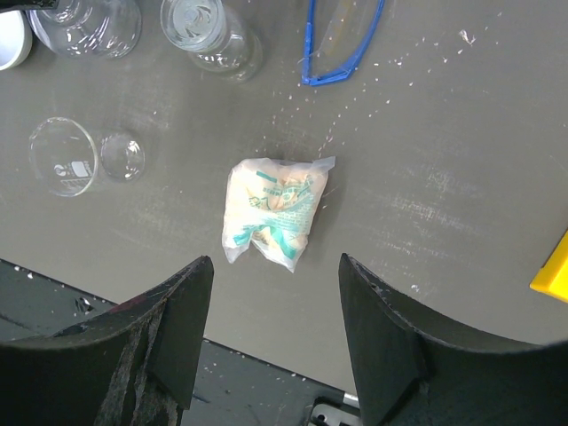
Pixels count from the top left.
Is the small plastic packet positioned less than 8 centimeters from the arm's fingertips? Return a boolean. Answer: false
